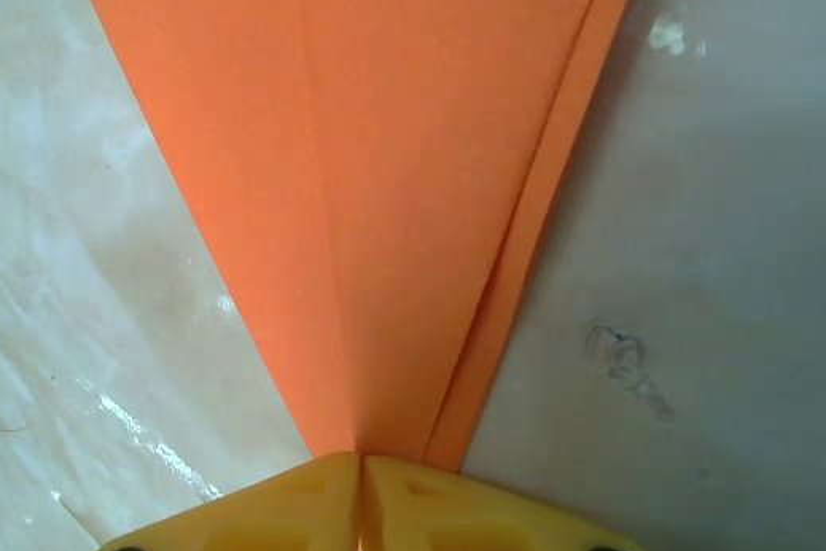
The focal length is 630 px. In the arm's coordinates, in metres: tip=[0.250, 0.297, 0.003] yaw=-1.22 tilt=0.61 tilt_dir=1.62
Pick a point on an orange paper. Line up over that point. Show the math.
Orange paper: at (346, 39)
Going straight down, the gripper lands at: (374, 482)
Offset right in the picture ~ 0.000 m
Offset up in the picture ~ 0.063 m
Picture right, in the arm's axes = (cos(yaw), sin(yaw)) = (cos(-1.22), sin(-1.22)) = (0.344, -0.939)
Picture up, in the arm's axes = (-sin(yaw), cos(yaw)) = (0.939, 0.344)
Move = offset right * picture right + offset up * picture up = 0.000 * (0.344, -0.939) + 0.063 * (0.939, 0.344) = (0.059, 0.022) m
Target = tip + move = (0.250, 0.297) + (0.059, 0.022) = (0.309, 0.319) m
Distance to move = sqrt(0.059**2 + 0.022**2) = 0.063 m
Lined up already (within 0.02 m)? 0.063 >= 0.02, so no
